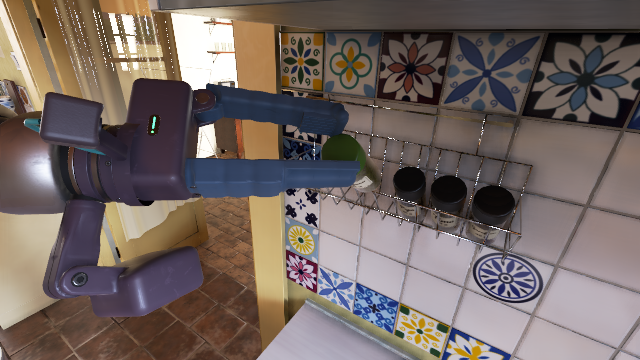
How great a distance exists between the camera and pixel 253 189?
24.7cm

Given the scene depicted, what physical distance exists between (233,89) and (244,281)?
202.6cm

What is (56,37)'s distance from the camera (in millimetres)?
1333

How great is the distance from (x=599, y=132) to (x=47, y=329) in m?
2.535

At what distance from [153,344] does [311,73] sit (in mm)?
1814

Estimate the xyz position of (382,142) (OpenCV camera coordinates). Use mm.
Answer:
(111, -67, 506)

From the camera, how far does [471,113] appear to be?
41.5cm

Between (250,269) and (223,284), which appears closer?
(223,284)

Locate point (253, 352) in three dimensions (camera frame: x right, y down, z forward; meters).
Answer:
(-0.370, 0.960, 1.586)

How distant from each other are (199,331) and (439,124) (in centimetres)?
182.8

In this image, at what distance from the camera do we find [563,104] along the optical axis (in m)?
0.357

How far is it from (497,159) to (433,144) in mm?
92

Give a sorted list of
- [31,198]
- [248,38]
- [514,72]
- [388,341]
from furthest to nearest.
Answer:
1. [388,341]
2. [248,38]
3. [514,72]
4. [31,198]

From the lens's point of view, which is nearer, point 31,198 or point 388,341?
point 31,198

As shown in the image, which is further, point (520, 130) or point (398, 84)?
point (398, 84)

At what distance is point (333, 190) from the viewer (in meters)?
0.603

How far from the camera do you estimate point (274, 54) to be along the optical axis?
0.551 meters

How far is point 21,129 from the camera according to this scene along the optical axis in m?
0.192

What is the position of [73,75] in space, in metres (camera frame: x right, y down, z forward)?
(-1.228, -0.520, 1.419)

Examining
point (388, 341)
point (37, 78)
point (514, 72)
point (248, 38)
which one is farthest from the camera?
point (37, 78)

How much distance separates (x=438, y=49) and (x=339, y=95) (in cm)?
17.8

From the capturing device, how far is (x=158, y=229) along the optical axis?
204.1cm

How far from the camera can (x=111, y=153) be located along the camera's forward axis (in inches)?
7.36
